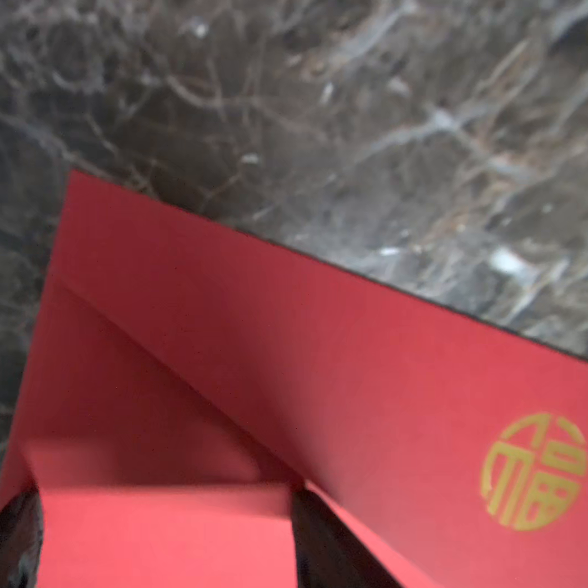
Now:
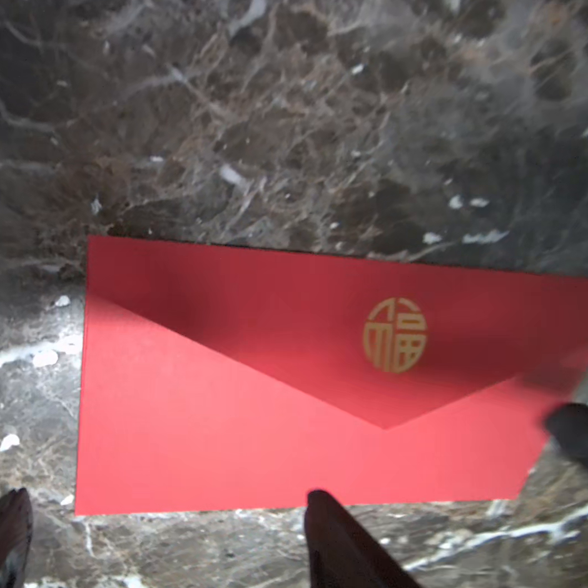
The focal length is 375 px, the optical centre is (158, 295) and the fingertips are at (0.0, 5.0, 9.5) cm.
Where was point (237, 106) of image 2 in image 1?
[539, 157]
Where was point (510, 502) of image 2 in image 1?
out of view
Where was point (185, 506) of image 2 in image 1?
out of view
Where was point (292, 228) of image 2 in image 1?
out of view
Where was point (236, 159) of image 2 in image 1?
[522, 237]
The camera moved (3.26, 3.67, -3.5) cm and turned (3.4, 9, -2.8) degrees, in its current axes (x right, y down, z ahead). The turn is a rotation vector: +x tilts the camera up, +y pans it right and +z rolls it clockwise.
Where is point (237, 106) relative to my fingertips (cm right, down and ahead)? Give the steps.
In image 1: (539, 157)
Lens distortion: small
Without the rotation = (539, 157) rotated by (-3.4, -9, 2.8) degrees = (435, 212)
Disparity in x = 435 - 237 = 198 px
Pixels from centre = 435 - 158 = 277 px
Depth = (focal length * move right - pixels from centre * move ahead) / disparity = (375 * 3.26 - 277 * (-3.5)) / 198 = (1222.5 - (-969.5)) / 198 = 2192 / 198 = 11.1 cm
Right of the camera ~ 2.3 cm
Down from the camera ~ -5.2 cm
Offset = (right, down, depth) - fingertips = (2.3, -5.2, 11.1) - (0.0, 5.0, 9.5) = (2.3, -10.2, 1.6) cm
Would closing now pinch that exact spot? no
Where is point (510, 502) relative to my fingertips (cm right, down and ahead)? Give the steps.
In image 1: out of view, so can't triangulate
Estimated depth ~ 19.4 cm
Right of the camera ~ 18.3 cm
Down from the camera ~ 10.1 cm
Offset = (right, down, depth) - fingertips = (18.3, 10.1, 19.4) - (0.0, 5.0, 9.5) = (18.3, 5.1, 9.9) cm
Would closing now pinch that exact spot? no
